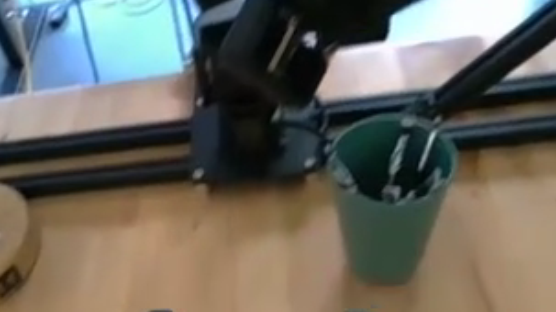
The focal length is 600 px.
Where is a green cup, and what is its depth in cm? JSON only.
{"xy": [393, 211], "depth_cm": 39.9}
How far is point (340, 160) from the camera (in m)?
0.44
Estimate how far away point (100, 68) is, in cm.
214.2
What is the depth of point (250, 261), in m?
0.53
